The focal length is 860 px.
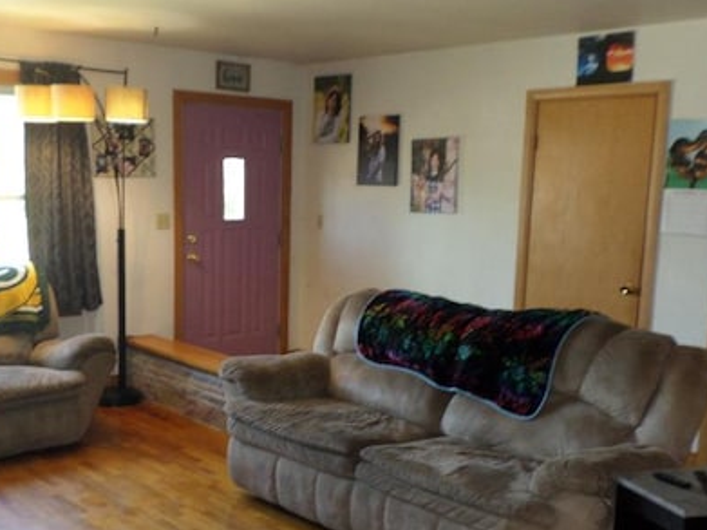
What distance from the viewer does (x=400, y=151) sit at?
20.6 feet

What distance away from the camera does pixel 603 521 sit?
298cm

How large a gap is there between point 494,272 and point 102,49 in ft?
9.75

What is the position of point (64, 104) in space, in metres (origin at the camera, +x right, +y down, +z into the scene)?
(-1.63, -0.90, 4.83)

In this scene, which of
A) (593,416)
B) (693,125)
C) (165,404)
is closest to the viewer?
(593,416)

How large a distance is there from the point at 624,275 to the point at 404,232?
176 centimetres

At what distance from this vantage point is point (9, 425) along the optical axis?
14.4 ft

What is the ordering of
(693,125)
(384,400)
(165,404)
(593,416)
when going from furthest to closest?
(165,404)
(693,125)
(384,400)
(593,416)

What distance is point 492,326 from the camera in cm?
374

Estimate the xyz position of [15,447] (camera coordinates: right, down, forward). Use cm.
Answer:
(-180, 97, 442)

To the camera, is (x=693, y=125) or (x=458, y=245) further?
(x=458, y=245)

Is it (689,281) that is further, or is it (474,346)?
(689,281)

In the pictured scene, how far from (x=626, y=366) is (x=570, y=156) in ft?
7.22

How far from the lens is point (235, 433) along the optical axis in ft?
13.1

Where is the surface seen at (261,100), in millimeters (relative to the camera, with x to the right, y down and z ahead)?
(-709, -1249, 6661)

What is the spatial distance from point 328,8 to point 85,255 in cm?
235

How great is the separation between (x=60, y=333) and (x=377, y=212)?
2.43m

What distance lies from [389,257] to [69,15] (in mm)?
2747

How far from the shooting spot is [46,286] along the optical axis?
16.9ft

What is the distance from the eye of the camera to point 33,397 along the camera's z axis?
4.42 meters

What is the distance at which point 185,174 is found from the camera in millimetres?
6254

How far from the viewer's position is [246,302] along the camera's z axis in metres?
6.74
